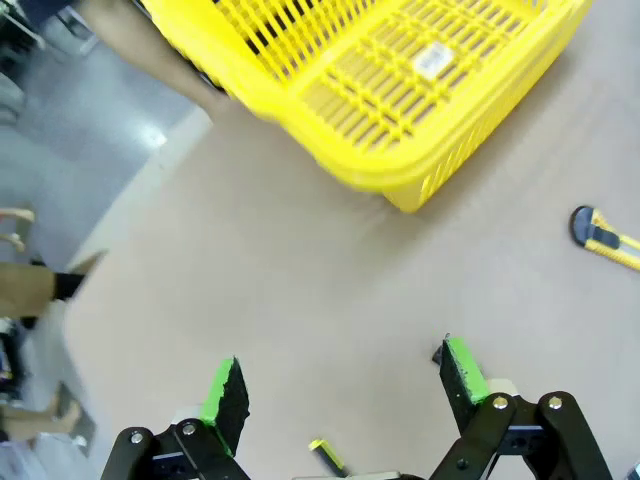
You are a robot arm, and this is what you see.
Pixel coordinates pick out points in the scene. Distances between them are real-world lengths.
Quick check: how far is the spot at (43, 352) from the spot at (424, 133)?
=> About 239.4cm.
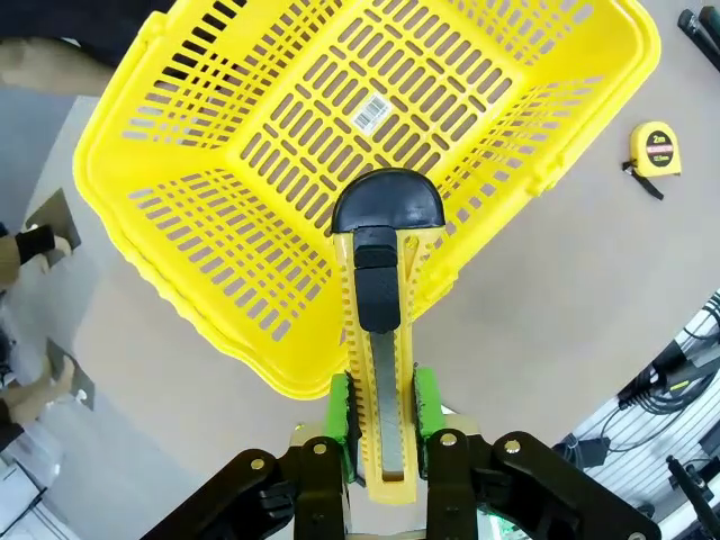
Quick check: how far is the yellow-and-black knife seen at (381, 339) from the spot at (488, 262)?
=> About 31.3cm.
